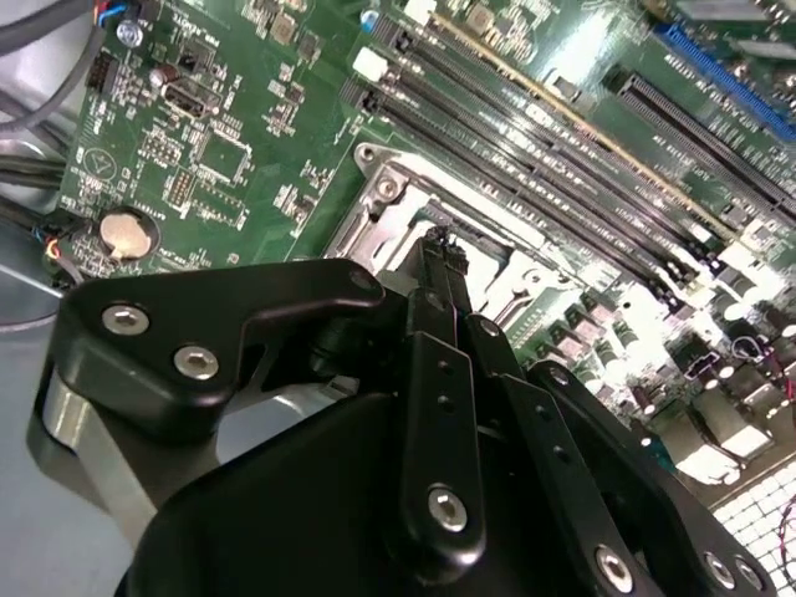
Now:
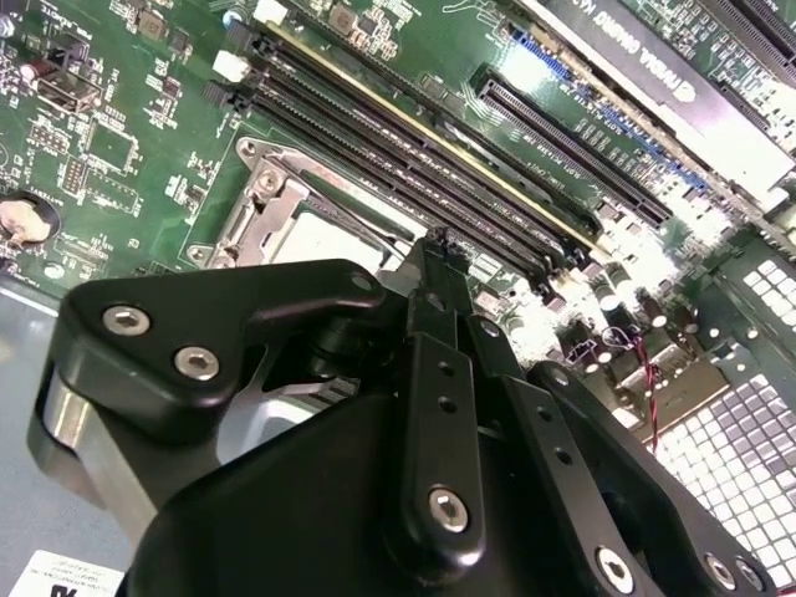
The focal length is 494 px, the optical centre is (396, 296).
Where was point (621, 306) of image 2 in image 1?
[743, 317]
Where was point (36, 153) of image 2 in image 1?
[145, 165]
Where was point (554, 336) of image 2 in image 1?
[664, 350]
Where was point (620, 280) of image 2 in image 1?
[746, 287]
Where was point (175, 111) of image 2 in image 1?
[295, 117]
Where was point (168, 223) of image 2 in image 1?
[272, 236]
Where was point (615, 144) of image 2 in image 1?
[749, 143]
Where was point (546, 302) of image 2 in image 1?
[673, 312]
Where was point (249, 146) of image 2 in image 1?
[366, 152]
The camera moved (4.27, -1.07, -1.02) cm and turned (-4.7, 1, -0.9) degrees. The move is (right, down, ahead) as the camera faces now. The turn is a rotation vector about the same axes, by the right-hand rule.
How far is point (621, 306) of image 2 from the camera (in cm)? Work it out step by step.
Match in image 1: (743, 317)
Lens distortion: small
With the camera's turn undone = (743, 317) rotated by (4.7, -1, 0.9) degrees = (730, 282)
Disparity in x = 730 - 621 = 109 px
Pixels from centre = 730 - 396 = 334 px
Depth = (focal length · move right - pixels from centre · move ahead) / disparity = (494 · 4.27 - 334 · (-1.02)) / 109 = (2109.38 - (-340.68)) / 109 = 2450.06 / 109 = 22.5 cm
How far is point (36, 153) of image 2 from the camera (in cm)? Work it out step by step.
Match in image 1: (145, 165)
Lens distortion: small
With the camera's turn undone = (145, 165) rotated by (4.7, -1, 0.9) degrees = (130, 115)
Disparity in x = 130 - 36 = 94 px
Pixels from centre = 130 - 396 = -266 px
Depth = (focal length · move right - pixels from centre · move ahead) / disparity = (494 · 4.27 - (-266) · (-1.02)) / 94 = (2109.38 - 271.32) / 94 = 1838.06 / 94 = 19.6 cm
